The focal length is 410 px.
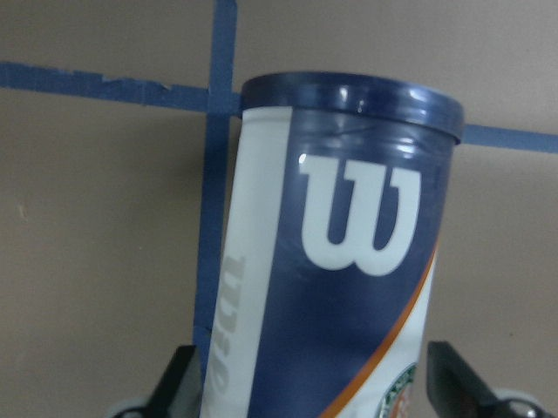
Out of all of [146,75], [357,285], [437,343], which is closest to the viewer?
[357,285]

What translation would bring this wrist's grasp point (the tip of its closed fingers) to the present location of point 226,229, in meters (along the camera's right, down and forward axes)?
(-0.036, -0.049, 0.017)

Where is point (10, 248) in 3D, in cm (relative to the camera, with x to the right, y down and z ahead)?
(-10.6, 1.5, 15.8)

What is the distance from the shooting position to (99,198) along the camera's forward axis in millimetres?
164

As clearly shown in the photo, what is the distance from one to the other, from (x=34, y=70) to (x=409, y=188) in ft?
0.475

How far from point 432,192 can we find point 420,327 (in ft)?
0.140

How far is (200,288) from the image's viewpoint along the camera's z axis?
0.177m

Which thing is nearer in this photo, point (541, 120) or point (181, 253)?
point (181, 253)

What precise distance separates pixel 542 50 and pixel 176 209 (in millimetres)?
202

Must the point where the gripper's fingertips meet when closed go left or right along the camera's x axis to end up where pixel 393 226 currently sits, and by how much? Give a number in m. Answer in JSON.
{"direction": "right", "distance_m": 0.019}

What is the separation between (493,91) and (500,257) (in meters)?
0.086

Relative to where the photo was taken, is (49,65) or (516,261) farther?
(516,261)

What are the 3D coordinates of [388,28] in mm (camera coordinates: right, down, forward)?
(50, -84, 187)

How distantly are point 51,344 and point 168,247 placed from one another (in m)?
0.061

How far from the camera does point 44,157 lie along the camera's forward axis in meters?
0.158

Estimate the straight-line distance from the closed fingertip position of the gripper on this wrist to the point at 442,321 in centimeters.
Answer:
8.7

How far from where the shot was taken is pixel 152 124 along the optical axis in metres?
0.166

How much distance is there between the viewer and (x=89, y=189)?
0.163 metres

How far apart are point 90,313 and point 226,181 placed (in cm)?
7.9

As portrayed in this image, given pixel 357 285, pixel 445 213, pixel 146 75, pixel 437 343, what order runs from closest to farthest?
pixel 357 285 → pixel 437 343 → pixel 146 75 → pixel 445 213

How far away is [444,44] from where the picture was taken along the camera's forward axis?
0.195 m

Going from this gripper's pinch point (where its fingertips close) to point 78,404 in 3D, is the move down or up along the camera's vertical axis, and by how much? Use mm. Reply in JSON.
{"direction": "down", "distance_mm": 24}

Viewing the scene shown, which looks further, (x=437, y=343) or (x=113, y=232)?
(x=113, y=232)

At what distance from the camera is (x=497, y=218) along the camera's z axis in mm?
211

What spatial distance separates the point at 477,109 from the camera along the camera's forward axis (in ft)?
0.664

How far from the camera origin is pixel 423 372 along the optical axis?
0.686 ft

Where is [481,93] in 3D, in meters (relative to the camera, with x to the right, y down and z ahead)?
(0.101, -0.059, 0.202)
